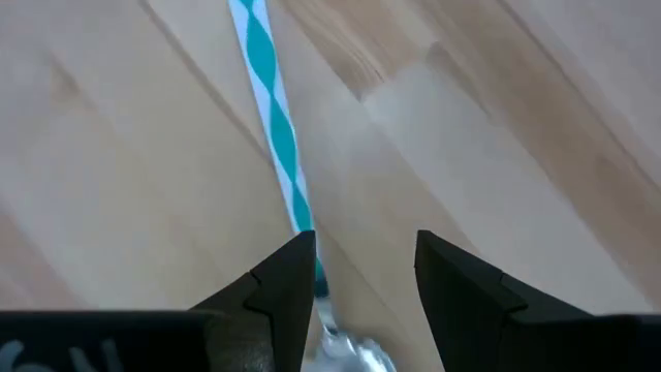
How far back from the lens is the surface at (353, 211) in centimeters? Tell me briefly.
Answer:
The surface at (353, 211) sits about 13.9 cm away.
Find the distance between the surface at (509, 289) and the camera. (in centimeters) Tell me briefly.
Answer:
That's 6.8 cm.
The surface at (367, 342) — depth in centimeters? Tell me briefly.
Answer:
The camera is 13.6 cm from the surface at (367, 342).
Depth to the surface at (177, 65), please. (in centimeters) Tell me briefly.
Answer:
The camera is 14.1 cm from the surface at (177, 65).
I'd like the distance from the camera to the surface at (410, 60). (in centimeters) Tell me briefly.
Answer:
Somewhere near 14.3 cm.
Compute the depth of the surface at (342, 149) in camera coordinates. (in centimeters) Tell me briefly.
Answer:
I'd say 14.0 cm.
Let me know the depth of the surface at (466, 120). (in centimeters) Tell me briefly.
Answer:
Roughly 14.2 cm.
